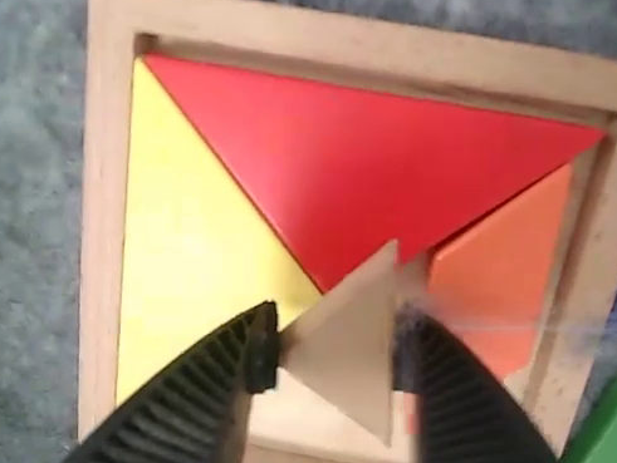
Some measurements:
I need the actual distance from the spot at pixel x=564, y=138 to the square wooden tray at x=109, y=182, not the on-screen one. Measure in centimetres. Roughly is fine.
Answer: Approximately 10 centimetres.
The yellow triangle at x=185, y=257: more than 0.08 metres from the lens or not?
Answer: yes
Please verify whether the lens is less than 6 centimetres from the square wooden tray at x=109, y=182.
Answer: no
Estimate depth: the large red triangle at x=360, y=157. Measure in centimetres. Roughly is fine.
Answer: The large red triangle at x=360, y=157 sits about 12 centimetres away.
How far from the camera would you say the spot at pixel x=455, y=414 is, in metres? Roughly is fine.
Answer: Approximately 0.09 metres.
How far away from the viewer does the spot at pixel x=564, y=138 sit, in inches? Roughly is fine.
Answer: I'd say 4 inches.
